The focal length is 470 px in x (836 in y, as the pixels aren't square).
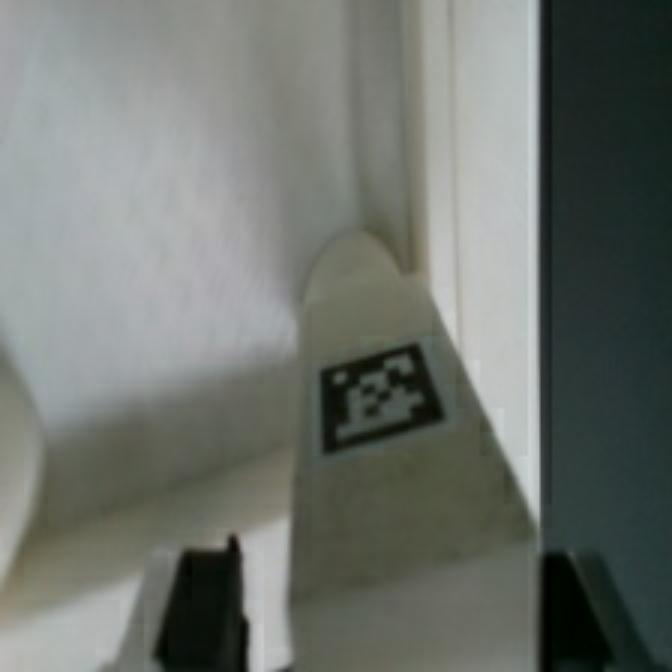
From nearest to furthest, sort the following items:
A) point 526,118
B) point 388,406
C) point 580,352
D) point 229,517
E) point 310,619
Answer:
point 310,619
point 388,406
point 526,118
point 229,517
point 580,352

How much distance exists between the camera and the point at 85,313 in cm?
13.8

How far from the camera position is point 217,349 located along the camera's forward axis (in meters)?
0.143

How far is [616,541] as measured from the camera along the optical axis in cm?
17.6

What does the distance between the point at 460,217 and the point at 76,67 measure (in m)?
0.102

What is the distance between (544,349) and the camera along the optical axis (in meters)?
0.158

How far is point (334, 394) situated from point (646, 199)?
0.121m

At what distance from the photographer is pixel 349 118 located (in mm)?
134

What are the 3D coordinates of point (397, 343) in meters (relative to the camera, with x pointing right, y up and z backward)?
(0.011, -0.001, -0.095)

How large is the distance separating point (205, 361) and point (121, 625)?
0.046m

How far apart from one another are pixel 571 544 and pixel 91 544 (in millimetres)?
164

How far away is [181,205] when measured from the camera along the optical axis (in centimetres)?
13.5

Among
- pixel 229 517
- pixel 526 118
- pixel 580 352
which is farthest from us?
pixel 580 352

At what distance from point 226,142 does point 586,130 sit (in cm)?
10.8

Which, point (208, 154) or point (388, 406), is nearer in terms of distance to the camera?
point (388, 406)

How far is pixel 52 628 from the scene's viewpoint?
0.129 meters

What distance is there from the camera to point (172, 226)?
0.444ft

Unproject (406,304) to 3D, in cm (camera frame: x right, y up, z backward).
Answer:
(1.4, 0.3, -10.3)

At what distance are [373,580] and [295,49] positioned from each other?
0.307ft

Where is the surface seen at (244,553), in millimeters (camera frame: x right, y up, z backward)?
(-26, -34, -129)

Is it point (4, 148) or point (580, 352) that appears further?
point (580, 352)

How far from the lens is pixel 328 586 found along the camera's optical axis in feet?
0.202

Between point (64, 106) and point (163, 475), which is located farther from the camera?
point (163, 475)
